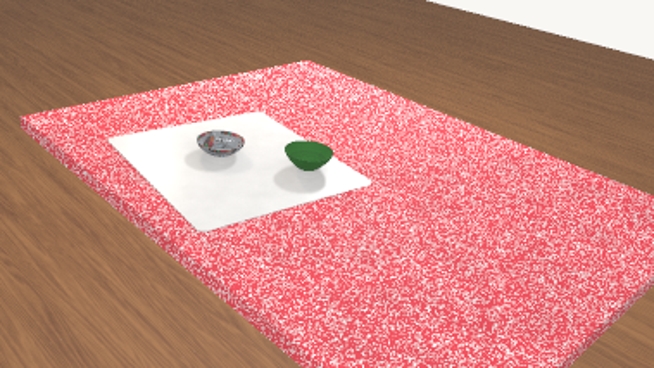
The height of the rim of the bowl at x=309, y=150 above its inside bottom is 29 mm.
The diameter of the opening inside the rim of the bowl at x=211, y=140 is 83 mm.
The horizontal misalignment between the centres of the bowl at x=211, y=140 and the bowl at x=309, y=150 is 162 mm.
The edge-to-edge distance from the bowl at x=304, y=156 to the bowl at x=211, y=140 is 76 mm.
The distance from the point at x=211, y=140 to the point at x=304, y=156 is 176 mm.
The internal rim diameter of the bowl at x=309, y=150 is 84 mm.
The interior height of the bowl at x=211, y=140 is 19 mm.
